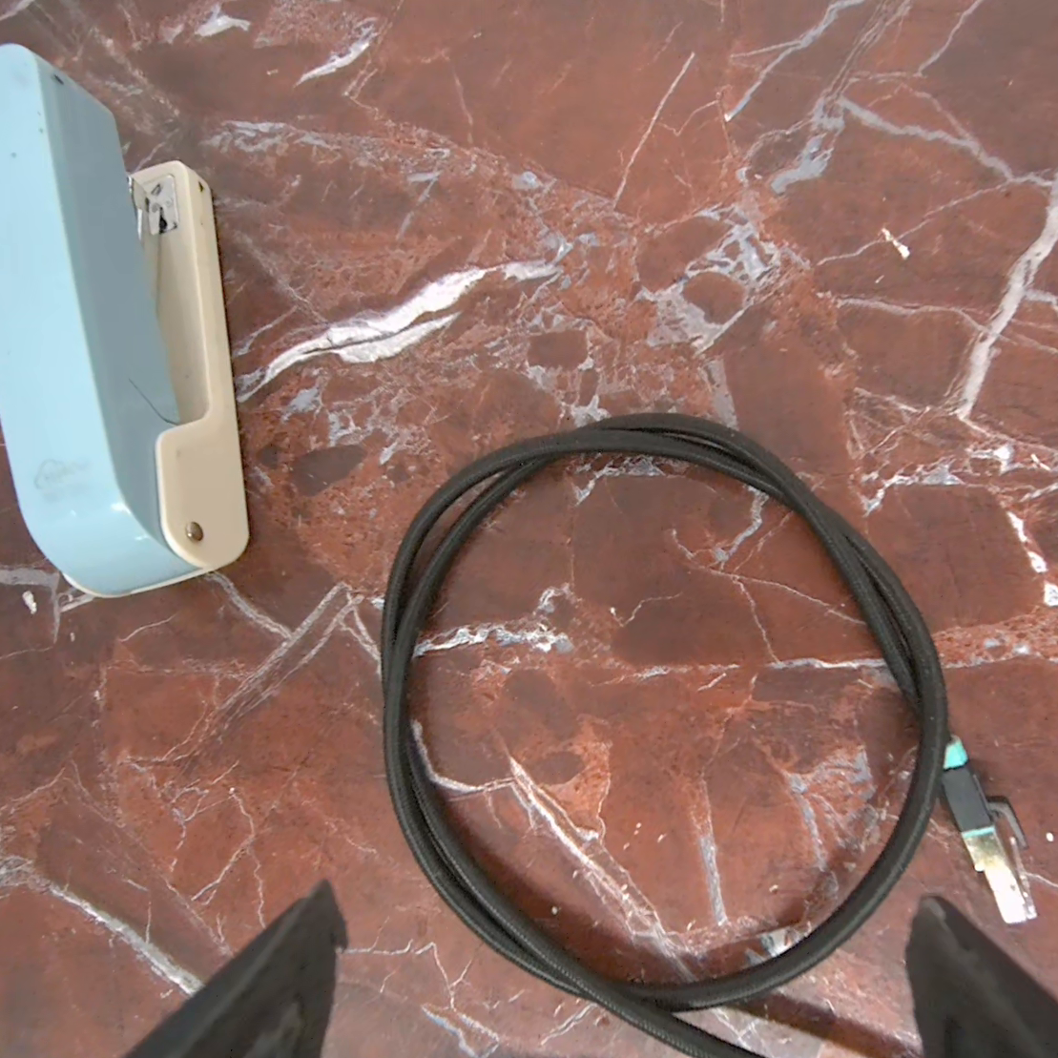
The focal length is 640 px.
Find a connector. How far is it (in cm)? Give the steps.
Pixel: (994, 852)
Opposite edges: (950, 742), (1030, 918)
Size in the image = sqrt((1030 - 950)^2 + (918 - 742)^2) = 193 px
Physical size ≈ 4.8 cm
Distance = focal length * physical size / size in the image = 640 * 4.8 / 193 = 15.9 cm
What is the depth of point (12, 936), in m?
0.216
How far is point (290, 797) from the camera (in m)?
0.209
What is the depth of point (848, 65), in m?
0.218
